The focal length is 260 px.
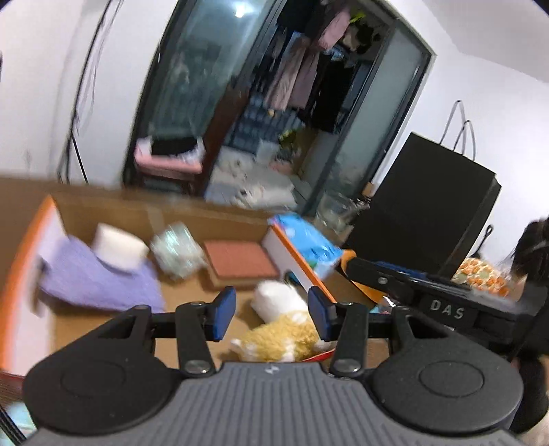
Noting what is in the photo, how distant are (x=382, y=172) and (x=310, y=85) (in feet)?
4.354

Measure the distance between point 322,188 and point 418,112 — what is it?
1.339 m

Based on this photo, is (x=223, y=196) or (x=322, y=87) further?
(x=322, y=87)

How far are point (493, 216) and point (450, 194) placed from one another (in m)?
1.966

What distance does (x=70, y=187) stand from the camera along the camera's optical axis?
34.1 centimetres

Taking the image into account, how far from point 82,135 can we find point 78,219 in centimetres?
147.3

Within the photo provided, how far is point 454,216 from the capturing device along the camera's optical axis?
372 mm

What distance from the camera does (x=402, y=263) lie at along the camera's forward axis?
0.458m

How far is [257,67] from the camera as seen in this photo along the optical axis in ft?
8.951

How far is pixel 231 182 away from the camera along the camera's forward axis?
2575mm

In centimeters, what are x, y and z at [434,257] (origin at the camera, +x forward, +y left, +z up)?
(39.8, -29.3, -5.0)

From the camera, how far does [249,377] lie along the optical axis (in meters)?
0.055

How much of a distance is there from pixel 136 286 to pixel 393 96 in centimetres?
260.3

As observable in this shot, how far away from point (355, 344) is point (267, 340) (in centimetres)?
16.8

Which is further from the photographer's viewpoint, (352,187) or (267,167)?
(267,167)

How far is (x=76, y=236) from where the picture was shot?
0.819 ft

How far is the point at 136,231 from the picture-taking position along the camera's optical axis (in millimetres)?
292

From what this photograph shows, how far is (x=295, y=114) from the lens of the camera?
318.9cm

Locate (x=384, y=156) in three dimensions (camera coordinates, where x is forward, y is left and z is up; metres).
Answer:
(2.356, -1.121, 0.736)

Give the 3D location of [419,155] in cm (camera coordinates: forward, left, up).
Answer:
(46.6, -31.1, 15.7)

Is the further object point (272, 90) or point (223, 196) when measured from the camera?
point (272, 90)

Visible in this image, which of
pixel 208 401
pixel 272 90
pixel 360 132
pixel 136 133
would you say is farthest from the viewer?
pixel 272 90

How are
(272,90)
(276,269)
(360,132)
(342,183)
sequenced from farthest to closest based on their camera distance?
(272,90) → (342,183) → (360,132) → (276,269)
